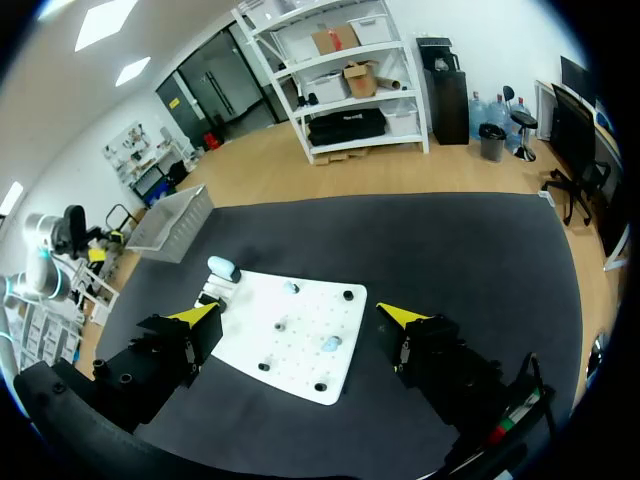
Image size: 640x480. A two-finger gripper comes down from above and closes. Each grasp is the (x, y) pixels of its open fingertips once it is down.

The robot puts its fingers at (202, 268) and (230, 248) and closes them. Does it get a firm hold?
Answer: No

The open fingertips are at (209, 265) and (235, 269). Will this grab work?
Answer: No

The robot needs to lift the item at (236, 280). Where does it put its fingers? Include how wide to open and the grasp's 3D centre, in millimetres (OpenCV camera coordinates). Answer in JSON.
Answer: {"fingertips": [[221, 285], [233, 259]], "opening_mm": 53, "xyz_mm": [-137, 67, 348]}

